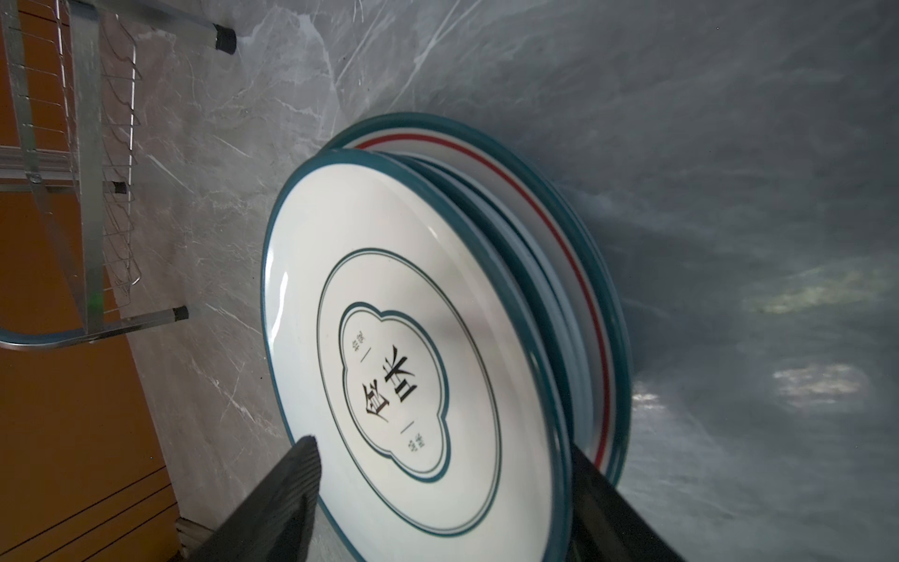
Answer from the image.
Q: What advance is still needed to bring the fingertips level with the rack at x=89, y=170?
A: Roughly 7.0 in.
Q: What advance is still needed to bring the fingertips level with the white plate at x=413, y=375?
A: Roughly 1.3 in.
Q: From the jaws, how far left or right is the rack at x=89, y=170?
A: Probably 9.9 in to the left.
